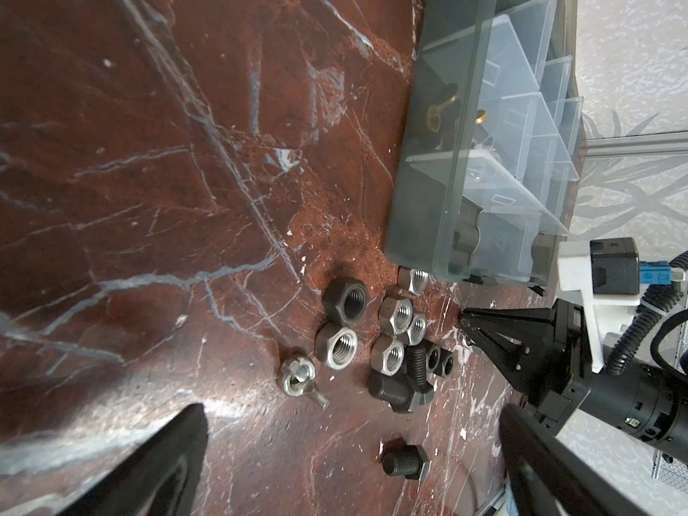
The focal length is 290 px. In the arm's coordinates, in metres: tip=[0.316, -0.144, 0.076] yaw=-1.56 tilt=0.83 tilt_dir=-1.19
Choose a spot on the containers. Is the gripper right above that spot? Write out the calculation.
Containers: pixel (426, 188)
Spot straight below the gripper: (253, 349)
Offset right in the picture ≈ 0.097 m
Offset up in the picture ≈ 0.072 m
Picture right, in the arm's axes = (cos(yaw), sin(yaw)) = (cos(-1.56), sin(-1.56)) = (0.011, -1.000)
Picture up, in the arm's axes = (-sin(yaw), cos(yaw)) = (1.000, 0.011)
Move = offset right * picture right + offset up * picture up = 0.097 * (0.011, -1.000) + 0.072 * (1.000, 0.011) = (0.073, -0.096) m
Target = tip + move = (0.316, -0.144) + (0.073, -0.096) = (0.389, -0.240) m
Length of the move = sqrt(0.073^2 + (-0.096)^2) = 0.121 m
Lined up (within 0.02 m)? 0.121 >= 0.02, so no
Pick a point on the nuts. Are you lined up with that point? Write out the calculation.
Nuts: pixel (397, 312)
Spot straight below the gripper: (253, 349)
Offset right in the picture ≈ 0.099 m
Offset up in the picture ≈ -0.006 m, after correcting for the viewing angle (in raw pixels, the point is above the landing spot)
Picture right, in the arm's axes = (cos(yaw), sin(yaw)) = (cos(-1.56), sin(-1.56)) = (0.011, -1.000)
Picture up, in the arm's axes = (-sin(yaw), cos(yaw)) = (1.000, 0.011)
Move = offset right * picture right + offset up * picture up = 0.099 * (0.011, -1.000) + (-0.006) * (1.000, 0.011) = (-0.005, -0.099) m
Target = tip + move = (0.316, -0.144) + (-0.005, -0.099) = (0.311, -0.243) m
Length of the move = sqrt((-0.005)^2 + (-0.099)^2) = 0.099 m
Lined up (within 0.02 m)? 0.099 >= 0.02, so no
